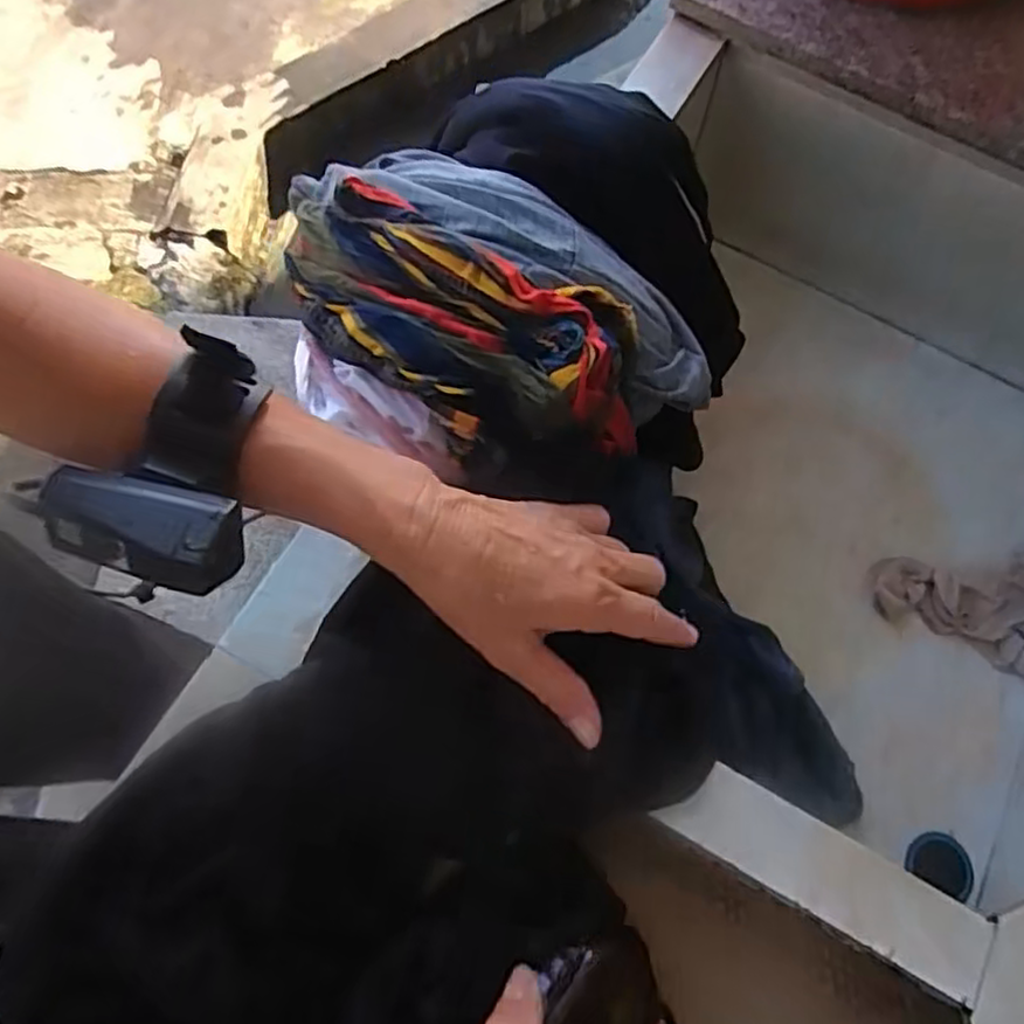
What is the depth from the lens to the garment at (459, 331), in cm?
41.8
